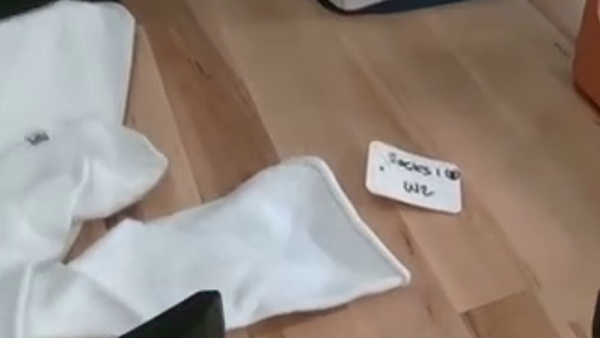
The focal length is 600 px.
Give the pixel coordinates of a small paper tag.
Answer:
(417, 175)
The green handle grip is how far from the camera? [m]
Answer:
I can't see the green handle grip here.
